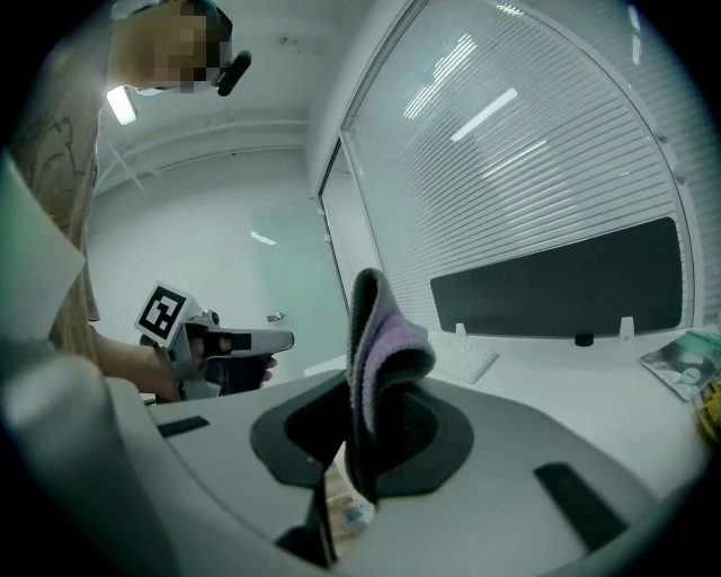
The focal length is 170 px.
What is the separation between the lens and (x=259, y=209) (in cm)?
181.7

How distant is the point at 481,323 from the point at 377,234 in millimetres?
773

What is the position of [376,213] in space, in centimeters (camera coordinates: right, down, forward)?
(8.4, -45.0, 102.1)

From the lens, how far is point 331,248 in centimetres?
202.2

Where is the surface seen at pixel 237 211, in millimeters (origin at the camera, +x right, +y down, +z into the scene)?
(-1555, -911, 1722)

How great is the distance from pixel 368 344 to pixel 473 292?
59.8 centimetres

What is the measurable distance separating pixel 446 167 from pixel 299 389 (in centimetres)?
79.0

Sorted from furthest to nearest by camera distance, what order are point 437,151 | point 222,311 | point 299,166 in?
point 299,166, point 222,311, point 437,151

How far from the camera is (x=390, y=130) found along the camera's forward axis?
2.429ft

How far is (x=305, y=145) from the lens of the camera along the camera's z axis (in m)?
2.023

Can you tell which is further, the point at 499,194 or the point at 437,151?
the point at 437,151

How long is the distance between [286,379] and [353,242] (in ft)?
5.825

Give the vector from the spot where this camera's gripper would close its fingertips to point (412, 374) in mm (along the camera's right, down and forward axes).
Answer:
(33, -6, -25)

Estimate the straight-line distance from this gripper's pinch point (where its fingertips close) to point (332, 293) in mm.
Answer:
1901

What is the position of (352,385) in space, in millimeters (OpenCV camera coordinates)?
(-6, 49, 76)

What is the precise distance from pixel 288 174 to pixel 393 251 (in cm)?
205.6

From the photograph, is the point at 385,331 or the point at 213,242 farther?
the point at 213,242

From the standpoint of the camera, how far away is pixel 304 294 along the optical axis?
188.7 centimetres

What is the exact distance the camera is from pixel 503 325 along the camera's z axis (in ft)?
1.509

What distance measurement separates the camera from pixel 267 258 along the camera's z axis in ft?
5.905

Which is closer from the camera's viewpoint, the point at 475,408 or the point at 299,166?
the point at 475,408

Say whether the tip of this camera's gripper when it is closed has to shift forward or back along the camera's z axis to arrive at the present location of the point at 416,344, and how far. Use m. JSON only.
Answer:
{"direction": "back", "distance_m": 0.032}

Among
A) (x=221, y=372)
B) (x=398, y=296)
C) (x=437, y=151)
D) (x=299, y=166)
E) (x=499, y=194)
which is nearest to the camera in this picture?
(x=221, y=372)

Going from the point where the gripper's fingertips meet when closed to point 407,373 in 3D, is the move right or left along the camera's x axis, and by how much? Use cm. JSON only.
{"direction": "right", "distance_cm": 3.0}

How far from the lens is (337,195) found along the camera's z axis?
190.2cm

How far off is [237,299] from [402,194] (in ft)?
6.287

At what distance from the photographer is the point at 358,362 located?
0.076 m
